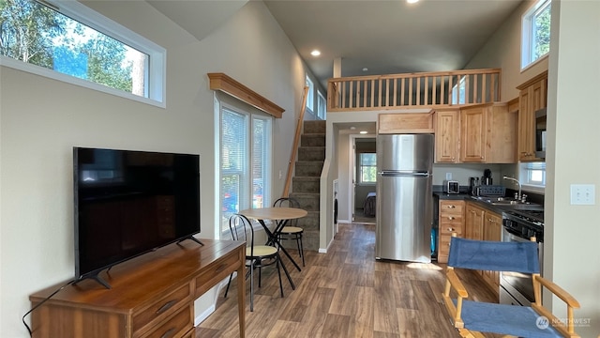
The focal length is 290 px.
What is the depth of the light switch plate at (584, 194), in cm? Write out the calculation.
Edge pixels: (570, 194), (595, 194)
True size ≈ 14.0 cm
Apparent size = 595 - 570 = 25 px
Distance = focal length · true size / apparent size = 290 · 14.0 / 25 = 162.4 cm
